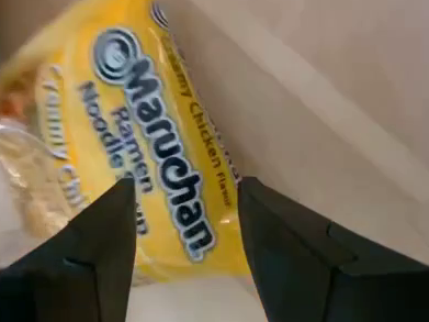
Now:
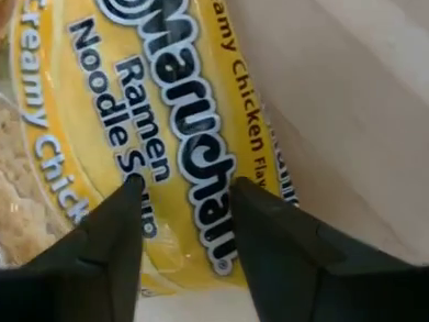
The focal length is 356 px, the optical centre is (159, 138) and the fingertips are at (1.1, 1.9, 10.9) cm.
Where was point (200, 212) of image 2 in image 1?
[177, 215]
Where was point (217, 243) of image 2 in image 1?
[193, 239]
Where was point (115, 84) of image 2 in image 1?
[112, 125]
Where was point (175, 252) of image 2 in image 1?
[161, 246]
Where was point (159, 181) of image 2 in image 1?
[146, 193]
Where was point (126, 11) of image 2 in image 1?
[114, 75]
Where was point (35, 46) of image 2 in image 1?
[56, 103]
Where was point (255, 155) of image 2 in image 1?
[216, 171]
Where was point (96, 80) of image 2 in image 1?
[98, 123]
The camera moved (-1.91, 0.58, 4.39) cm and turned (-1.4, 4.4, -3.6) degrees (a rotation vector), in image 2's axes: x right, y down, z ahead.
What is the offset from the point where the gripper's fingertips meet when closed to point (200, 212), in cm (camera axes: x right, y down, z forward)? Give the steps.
In image 1: (177, 215)
Lens distortion: small
Corrected for the turn = (177, 215) rotated by (1.4, -4.4, 3.6) degrees = (145, 206)
Shift in x = 145 − 200 = -55 px
Pixels from centre = 145 − 159 = -14 px
Depth = (focal length × move right − pixels from centre × move ahead) / shift = (356 × (-1.91) − (-14) × 4.39) / (-55) = (-679.96 − (-61.46)) / (-55) = -618.5 / (-55) = 11.2 cm
Right of the camera = (x − centre x) × depth / focal length = (200 − 159) × 11.2 / 356 = 1.3 cm
Down from the camera = (y − centre y) × depth / focal length = (212 − 138) × 11.2 / 356 = 2.3 cm
From the fingertips = (right, down, depth) − fingertips = (1.3, 2.3, 11.2) − (1.1, 1.9, 10.9) = (0.2, 0.4, 0.3) cm
Would closing now pinch that exact spot? yes
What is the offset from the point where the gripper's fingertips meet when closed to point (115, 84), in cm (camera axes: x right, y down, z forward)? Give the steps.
In image 1: (112, 125)
Lens distortion: small
Corrected for the turn = (112, 125) rotated by (1.4, -4.4, 3.6) degrees = (85, 112)
Shift in x = 85 − 115 = -30 px
Pixels from centre = 85 − 159 = -74 px
Depth = (focal length × move right − pixels from centre × move ahead) / shift = (356 × (-1.91) − (-74) × 4.39) / (-30) = (-679.96 − (-324.86)) / (-30) = -355.1 / (-30) = 11.8 cm
Right of the camera = (x − centre x) × depth / focal length = (115 − 159) × 11.8 / 356 = -1.5 cm
Down from the camera = (y − centre y) × depth / focal length = (84 − 138) × 11.8 / 356 = -1.8 cm
From the fingertips = (right, down, depth) − fingertips = (-1.5, -1.8, 11.8) − (1.1, 1.9, 10.9) = (-2.6, -3.7, 0.9) cm
Would closing now pinch that exact spot? no
